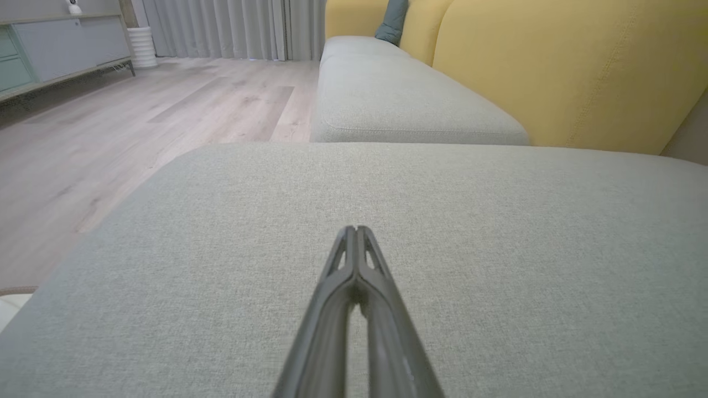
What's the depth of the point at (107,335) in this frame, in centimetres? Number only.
19
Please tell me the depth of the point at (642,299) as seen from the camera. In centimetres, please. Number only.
22
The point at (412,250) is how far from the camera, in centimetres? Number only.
25
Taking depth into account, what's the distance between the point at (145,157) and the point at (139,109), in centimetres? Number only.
78
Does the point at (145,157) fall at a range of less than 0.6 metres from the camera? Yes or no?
No.
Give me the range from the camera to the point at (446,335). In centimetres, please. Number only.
19
